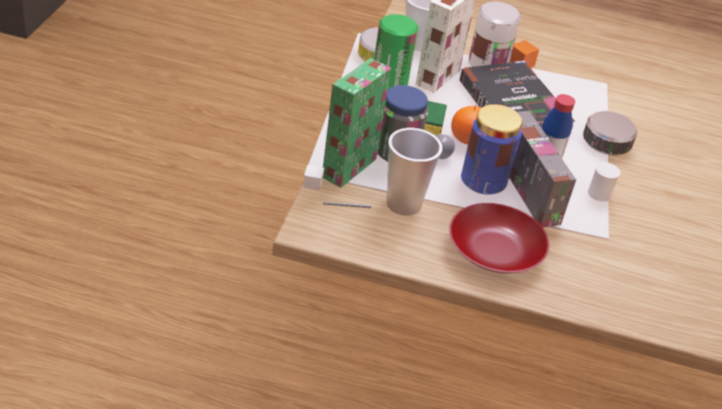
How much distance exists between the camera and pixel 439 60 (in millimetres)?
1642

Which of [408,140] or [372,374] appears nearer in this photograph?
[408,140]

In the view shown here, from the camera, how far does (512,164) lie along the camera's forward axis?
1470mm

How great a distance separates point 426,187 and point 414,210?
0.043 meters

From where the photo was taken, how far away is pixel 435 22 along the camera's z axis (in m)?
1.607

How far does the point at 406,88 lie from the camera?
1.493 metres

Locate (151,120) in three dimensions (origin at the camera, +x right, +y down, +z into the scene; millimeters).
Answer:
(-567, -228, 2641)

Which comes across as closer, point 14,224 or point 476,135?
point 476,135

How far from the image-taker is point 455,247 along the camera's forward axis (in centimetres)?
135.9

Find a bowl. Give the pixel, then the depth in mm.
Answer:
[499,238], 1419 mm

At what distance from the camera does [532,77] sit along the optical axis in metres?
1.713

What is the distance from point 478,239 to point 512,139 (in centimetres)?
15.6

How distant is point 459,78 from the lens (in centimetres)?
172.4

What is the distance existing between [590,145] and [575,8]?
1.569 ft

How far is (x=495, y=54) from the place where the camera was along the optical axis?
1720 millimetres

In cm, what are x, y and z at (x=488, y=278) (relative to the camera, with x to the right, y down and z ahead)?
(17.8, 10.3, 135.9)

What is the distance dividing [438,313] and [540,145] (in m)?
0.850

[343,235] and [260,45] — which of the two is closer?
[343,235]
